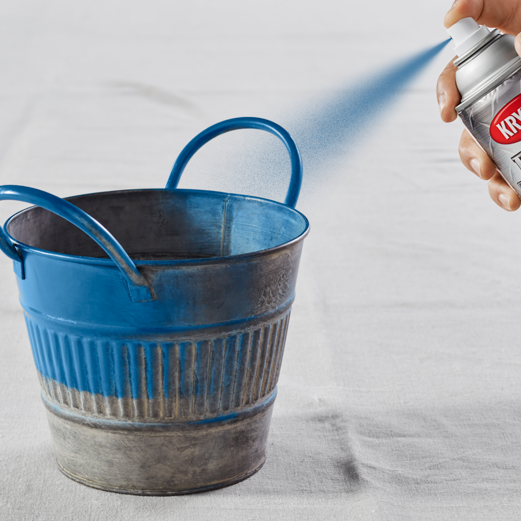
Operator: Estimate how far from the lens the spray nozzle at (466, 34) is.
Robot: About 28.2 in
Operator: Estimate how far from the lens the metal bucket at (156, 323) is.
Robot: About 29.1 in
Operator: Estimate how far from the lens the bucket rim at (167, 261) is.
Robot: About 28.4 in
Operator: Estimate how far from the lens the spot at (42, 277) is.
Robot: About 29.3 in
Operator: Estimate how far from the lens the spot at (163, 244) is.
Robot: About 35.2 in
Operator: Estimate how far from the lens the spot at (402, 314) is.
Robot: About 43.1 in
